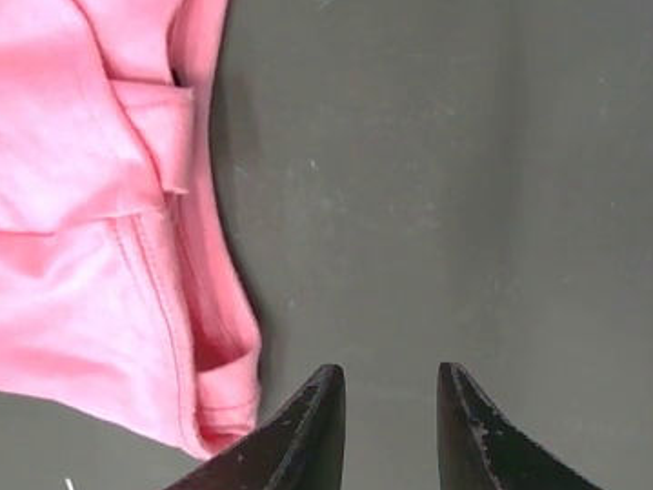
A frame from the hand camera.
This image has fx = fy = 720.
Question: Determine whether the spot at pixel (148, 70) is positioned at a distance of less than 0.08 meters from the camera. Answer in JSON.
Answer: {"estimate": false}

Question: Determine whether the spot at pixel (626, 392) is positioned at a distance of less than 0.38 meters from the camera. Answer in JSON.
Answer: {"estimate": true}

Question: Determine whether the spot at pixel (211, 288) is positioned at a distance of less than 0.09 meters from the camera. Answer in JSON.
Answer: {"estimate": false}

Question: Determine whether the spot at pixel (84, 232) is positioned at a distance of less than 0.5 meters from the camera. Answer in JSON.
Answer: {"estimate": true}

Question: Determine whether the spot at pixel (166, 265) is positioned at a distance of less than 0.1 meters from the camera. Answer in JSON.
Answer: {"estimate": false}

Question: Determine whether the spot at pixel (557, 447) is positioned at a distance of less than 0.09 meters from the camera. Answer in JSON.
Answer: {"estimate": false}

